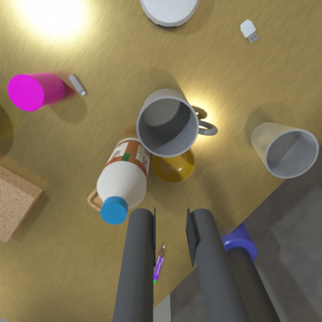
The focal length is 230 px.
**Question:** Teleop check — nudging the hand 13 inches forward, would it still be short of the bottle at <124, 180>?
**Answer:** No.

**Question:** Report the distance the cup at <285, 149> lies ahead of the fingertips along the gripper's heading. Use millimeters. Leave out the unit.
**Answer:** 259

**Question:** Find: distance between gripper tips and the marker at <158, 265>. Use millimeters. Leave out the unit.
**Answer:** 438

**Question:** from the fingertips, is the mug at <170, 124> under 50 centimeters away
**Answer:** Yes.

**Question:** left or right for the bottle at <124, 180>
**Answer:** left

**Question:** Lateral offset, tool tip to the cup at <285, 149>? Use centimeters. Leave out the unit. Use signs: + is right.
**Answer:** +21.4

